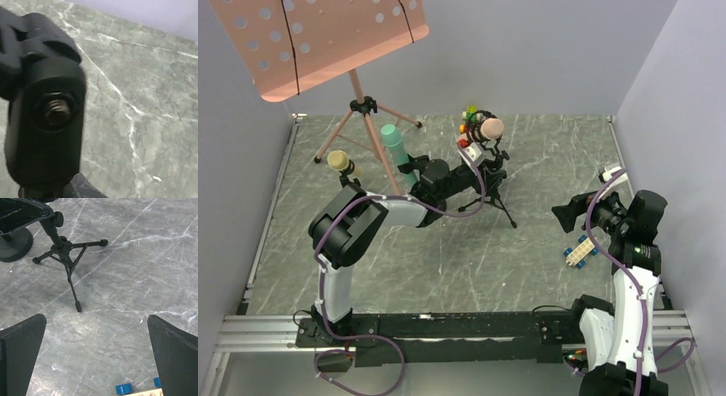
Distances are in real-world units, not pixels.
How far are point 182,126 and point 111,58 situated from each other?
0.430 feet

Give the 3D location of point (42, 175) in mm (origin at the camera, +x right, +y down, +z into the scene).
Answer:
(-15, 20, 99)

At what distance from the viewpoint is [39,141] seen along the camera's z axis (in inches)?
3.56

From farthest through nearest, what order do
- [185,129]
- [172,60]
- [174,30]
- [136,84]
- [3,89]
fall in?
[174,30] > [172,60] > [136,84] > [185,129] > [3,89]

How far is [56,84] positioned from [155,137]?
1.109 feet

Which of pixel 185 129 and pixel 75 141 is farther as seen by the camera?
pixel 185 129

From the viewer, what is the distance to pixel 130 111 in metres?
0.436

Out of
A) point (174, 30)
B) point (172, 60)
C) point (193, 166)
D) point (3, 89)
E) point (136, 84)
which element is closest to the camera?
point (3, 89)

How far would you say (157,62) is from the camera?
514mm

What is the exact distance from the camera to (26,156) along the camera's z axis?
93 mm

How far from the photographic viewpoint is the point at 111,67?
0.491m

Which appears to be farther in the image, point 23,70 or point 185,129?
point 185,129

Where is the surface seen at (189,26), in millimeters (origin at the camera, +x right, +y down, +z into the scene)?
(130, -107, 596)

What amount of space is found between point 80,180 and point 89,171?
255 mm

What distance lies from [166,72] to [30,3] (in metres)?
0.232

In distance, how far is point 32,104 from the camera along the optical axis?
83mm

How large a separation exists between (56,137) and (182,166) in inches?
12.46

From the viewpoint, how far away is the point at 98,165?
0.370 meters

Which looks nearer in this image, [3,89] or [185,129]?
[3,89]

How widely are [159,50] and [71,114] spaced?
45.8 centimetres

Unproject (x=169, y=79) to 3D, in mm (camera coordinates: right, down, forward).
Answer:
(84, -23, 490)

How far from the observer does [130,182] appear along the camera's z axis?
362 millimetres

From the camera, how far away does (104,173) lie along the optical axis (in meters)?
0.365
